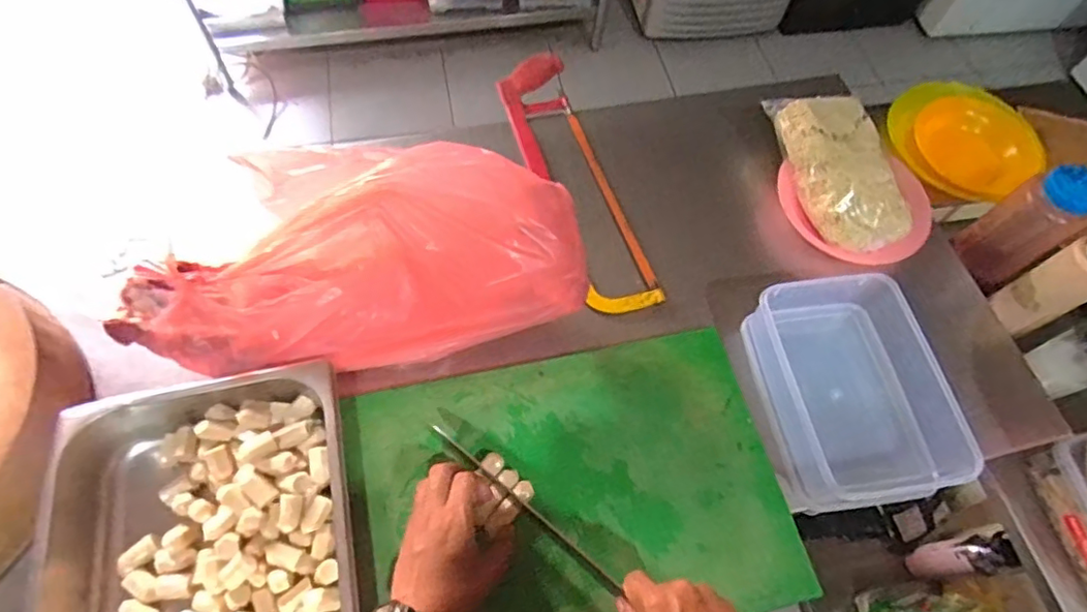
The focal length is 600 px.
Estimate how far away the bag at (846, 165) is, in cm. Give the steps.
Endpoints: (811, 97), (872, 251)
Real size ≈ 22.0 cm
Apparent size = √((872 − 811)² + (251 − 97)²) = 166 px
Depth = focal length × real size ÷ apparent size = 600 × 22.0 ÷ 166 = 79.5 cm
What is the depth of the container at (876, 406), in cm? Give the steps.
Endpoints: (827, 277), (891, 503)
Real size ≈ 26.5 cm
Apparent size = √((891 − 827)² + (503 − 277)²) = 235 px
Depth = focal length × real size ÷ apparent size = 600 × 26.5 ÷ 235 = 67.7 cm
